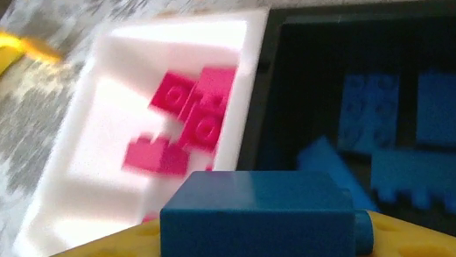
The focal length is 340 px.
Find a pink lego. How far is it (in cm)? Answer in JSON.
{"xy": [174, 90], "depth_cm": 25.2}
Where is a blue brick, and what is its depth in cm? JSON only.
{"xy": [452, 114], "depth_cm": 16.7}
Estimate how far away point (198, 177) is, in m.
0.089
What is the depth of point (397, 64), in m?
0.184
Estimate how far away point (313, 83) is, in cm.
19.8
